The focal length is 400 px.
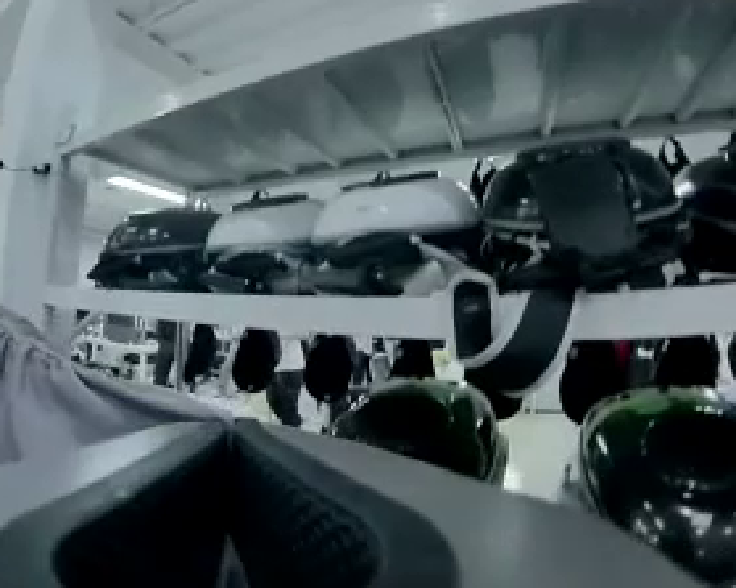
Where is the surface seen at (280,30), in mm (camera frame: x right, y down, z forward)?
(-403, -1436, 1851)

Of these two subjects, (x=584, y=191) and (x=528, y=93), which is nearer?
(x=584, y=191)

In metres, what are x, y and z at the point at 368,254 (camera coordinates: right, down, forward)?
(0.001, -0.054, 0.564)

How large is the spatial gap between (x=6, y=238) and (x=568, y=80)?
54.58 inches

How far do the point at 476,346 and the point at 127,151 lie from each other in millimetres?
989

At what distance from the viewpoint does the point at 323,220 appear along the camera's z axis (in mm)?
675

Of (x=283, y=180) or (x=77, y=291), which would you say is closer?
(x=77, y=291)

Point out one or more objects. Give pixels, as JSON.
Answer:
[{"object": "cloth", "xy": [30, 407]}]

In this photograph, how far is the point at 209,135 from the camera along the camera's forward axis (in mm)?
878

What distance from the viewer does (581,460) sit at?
0.721 m

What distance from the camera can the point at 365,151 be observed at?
113.9 centimetres

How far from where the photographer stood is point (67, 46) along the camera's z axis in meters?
0.844

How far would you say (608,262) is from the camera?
447mm

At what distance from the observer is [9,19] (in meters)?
1.006

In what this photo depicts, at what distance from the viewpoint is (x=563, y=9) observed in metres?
0.482

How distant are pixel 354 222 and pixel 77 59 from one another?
111.6 centimetres

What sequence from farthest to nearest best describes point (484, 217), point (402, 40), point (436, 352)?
point (436, 352)
point (484, 217)
point (402, 40)

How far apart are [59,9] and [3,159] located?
0.550 metres
